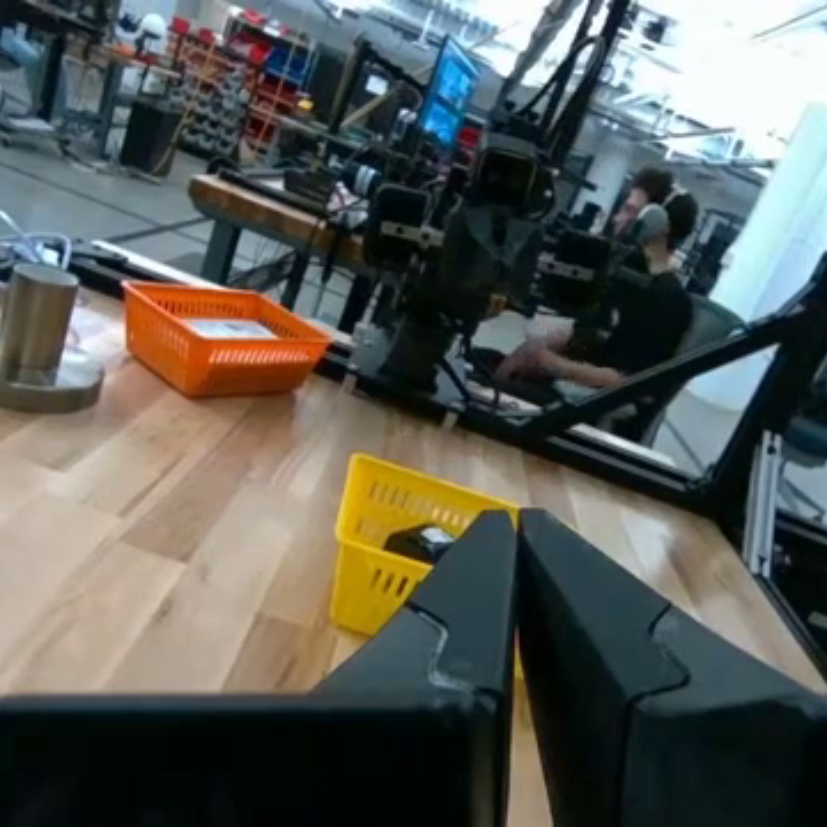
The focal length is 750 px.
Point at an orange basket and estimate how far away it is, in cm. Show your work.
Location: (207, 366)
Edges: (127, 336), (322, 352)
Size in pixels = √((322 − 127)² + (352 − 336)²) = 196 px
Real size ≈ 16.5 cm
Distance from the camera = focal length × real size / size in pixels = 750 × 16.5 / 196 = 63.1 cm
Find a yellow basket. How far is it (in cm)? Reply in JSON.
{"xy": [396, 497], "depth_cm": 49.1}
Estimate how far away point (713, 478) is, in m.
0.827
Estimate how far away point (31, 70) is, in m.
4.560
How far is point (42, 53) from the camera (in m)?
4.506
